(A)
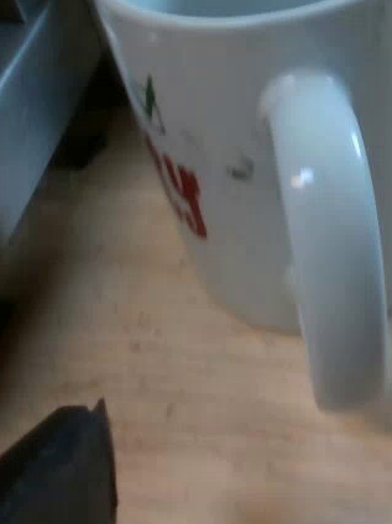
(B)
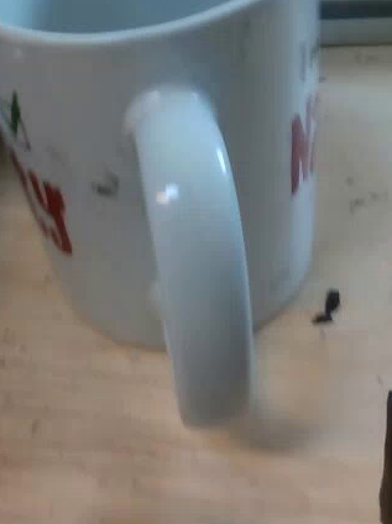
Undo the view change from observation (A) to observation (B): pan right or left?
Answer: left
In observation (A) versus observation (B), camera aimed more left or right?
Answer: left
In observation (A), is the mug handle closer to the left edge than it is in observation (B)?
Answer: no
